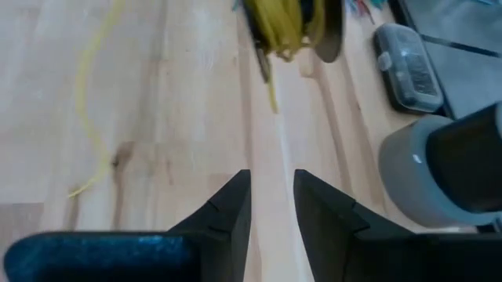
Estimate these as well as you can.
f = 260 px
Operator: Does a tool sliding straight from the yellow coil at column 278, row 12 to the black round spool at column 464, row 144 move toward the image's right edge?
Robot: yes
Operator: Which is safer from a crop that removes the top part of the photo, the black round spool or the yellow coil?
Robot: the black round spool
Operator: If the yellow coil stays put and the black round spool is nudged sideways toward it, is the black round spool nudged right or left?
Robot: left
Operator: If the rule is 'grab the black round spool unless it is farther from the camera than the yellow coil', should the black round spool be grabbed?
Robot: no
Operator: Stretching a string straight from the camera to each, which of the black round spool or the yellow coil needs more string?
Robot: the black round spool
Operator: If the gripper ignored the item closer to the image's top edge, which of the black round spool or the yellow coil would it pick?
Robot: the black round spool
